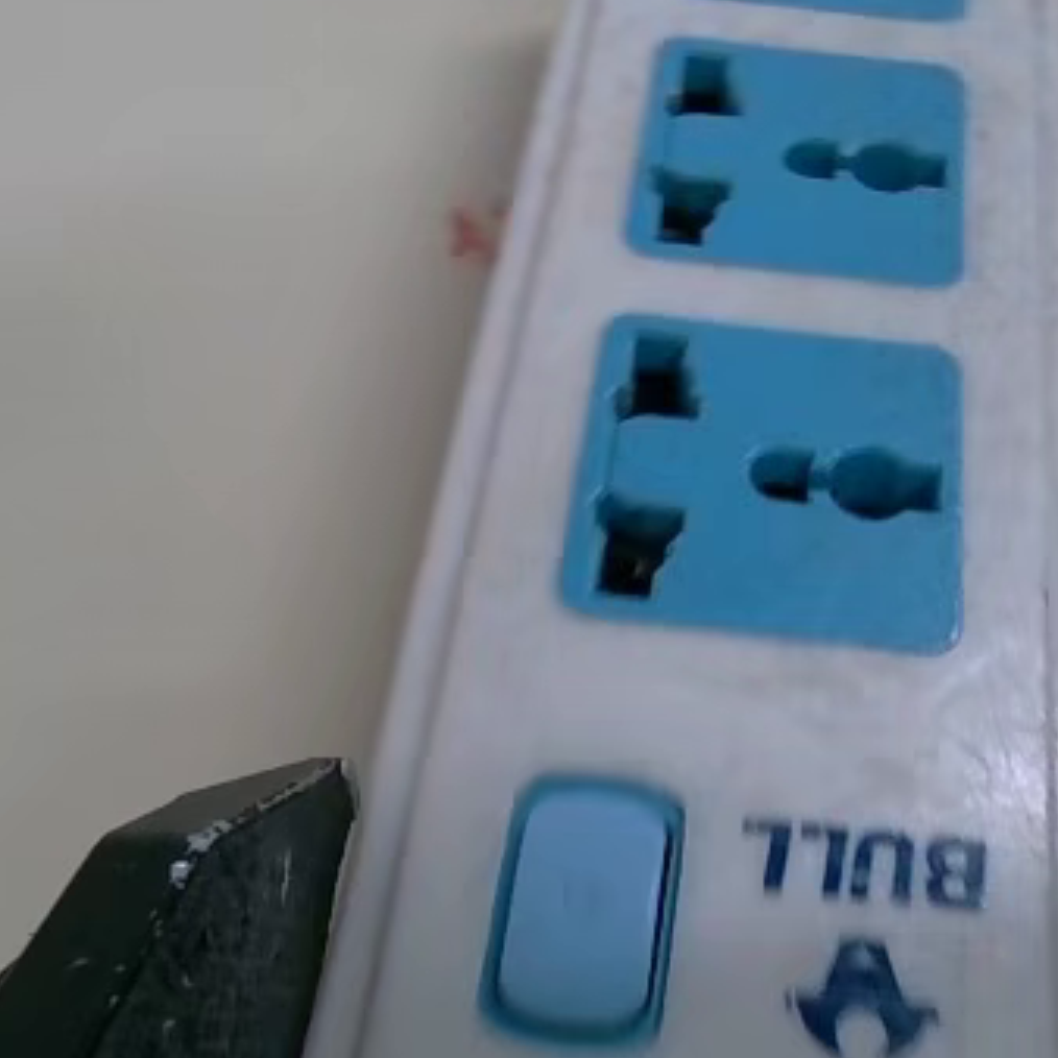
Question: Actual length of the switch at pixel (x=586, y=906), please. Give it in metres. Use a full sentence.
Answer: In real life, the switch at pixel (x=586, y=906) is about 0.018 m long.

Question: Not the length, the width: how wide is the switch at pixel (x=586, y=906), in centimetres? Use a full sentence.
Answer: The width of the switch at pixel (x=586, y=906) is 1.2 cm.

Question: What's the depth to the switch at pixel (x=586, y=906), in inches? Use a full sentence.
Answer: From where the picture was taken, the switch at pixel (x=586, y=906) is about 3.3 in away.

